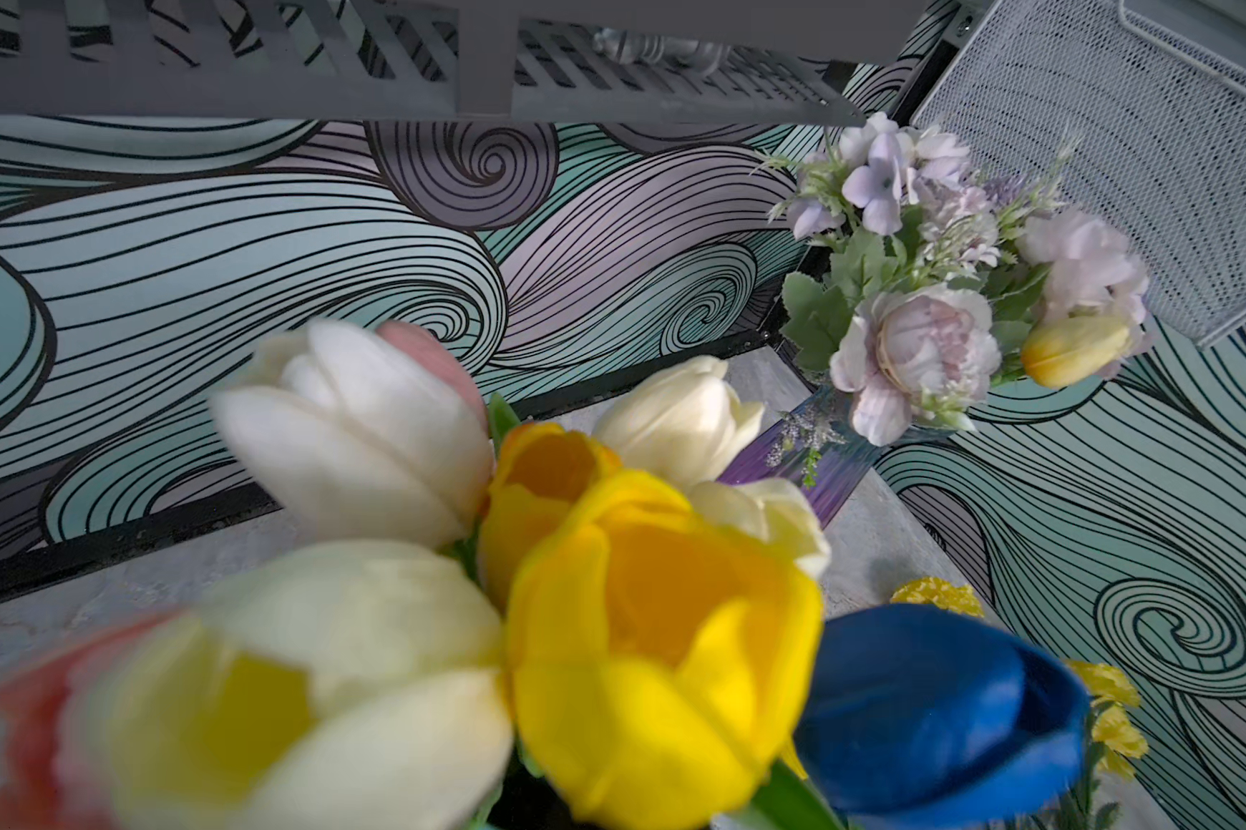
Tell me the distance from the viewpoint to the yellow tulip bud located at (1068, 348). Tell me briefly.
Roughly 26.1 centimetres from the viewpoint.
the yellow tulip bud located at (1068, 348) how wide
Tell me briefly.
Something like 3.1 centimetres.
